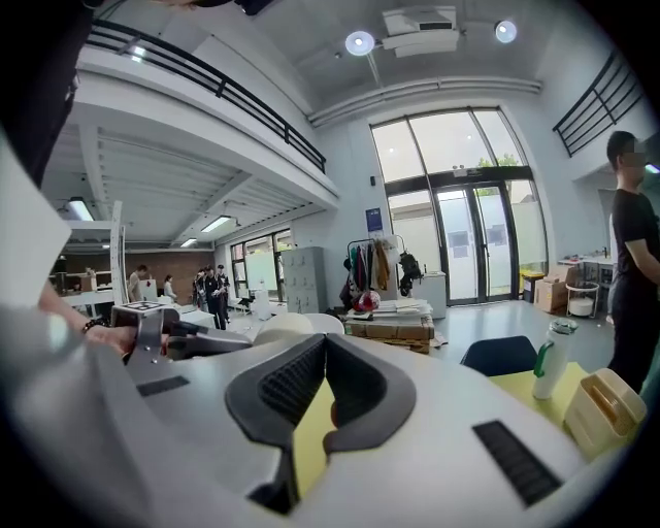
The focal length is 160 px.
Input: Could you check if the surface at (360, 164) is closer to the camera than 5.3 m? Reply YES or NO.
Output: YES
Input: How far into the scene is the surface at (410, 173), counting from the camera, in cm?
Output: Close to 285.2 cm.
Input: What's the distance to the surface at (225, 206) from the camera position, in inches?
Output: About 112.7 in from the camera.
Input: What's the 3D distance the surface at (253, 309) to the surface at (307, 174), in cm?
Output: I get 415.1 cm.
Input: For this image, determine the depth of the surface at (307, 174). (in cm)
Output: Maybe 239.1 cm.
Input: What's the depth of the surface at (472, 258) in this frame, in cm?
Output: 241.0 cm from the camera.
